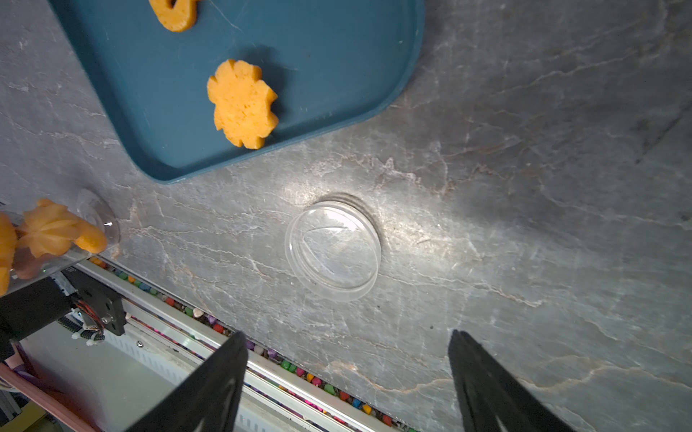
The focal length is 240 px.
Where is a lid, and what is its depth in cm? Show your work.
Pixel: (332, 240)
Endpoints: (305, 210), (366, 293)
Span in the image = √((366 - 305)² + (293 - 210)²) = 103 px
Physical span ≈ 6.9 cm
Depth = focal length · physical span / span in the image = 240 · 6.9 / 103 = 16.1 cm
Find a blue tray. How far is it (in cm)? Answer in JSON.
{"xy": [335, 53], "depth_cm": 12.1}
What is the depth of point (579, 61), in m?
0.10
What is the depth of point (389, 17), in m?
0.11
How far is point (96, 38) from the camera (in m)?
0.17
